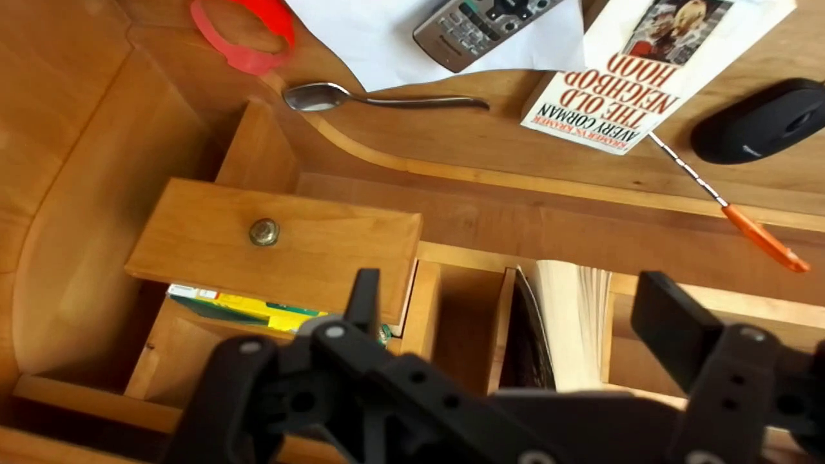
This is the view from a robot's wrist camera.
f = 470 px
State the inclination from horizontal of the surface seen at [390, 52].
5 deg.
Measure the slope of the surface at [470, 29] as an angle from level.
5 deg.
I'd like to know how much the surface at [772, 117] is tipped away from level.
28 deg.
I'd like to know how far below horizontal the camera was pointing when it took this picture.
24 deg.
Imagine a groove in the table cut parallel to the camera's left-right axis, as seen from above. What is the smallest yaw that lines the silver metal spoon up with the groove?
5 deg.
